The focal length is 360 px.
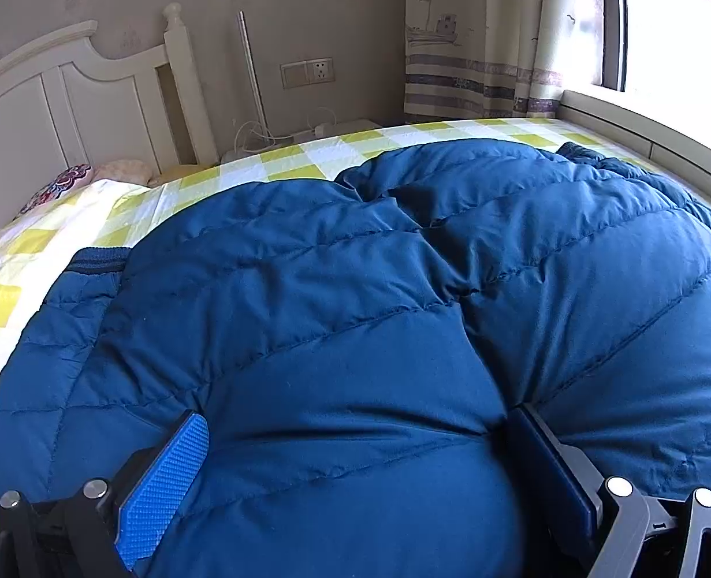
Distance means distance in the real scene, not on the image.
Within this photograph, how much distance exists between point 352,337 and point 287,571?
3.12 inches

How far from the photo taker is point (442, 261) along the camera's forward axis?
14.1 centimetres

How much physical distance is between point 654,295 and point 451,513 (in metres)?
0.12

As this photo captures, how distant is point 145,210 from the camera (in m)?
0.38

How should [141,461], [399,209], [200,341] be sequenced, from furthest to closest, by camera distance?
[399,209] > [200,341] > [141,461]

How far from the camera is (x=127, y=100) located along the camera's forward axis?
32.84 inches

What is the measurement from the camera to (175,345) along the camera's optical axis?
132 millimetres

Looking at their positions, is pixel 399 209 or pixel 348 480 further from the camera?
pixel 399 209

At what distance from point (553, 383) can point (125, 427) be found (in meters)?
0.16

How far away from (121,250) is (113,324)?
8.7 centimetres

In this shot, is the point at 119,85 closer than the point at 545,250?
No

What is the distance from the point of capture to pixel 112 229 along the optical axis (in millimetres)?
360

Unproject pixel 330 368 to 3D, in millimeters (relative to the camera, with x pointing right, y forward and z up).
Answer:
(-8, 115, -26)

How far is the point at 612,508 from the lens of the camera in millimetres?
56

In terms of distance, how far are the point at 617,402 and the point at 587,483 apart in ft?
0.15

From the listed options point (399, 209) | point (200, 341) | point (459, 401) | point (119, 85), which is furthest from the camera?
point (119, 85)

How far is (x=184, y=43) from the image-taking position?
31.19 inches

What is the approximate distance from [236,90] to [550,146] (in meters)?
0.96

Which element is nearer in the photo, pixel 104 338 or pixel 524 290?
pixel 524 290

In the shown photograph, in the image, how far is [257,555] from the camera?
2.94 inches

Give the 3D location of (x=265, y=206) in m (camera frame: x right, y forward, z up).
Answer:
(-0.051, 0.197, 0.048)

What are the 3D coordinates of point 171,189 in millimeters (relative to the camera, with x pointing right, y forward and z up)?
(-245, 421, 138)

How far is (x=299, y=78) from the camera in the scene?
1016 millimetres
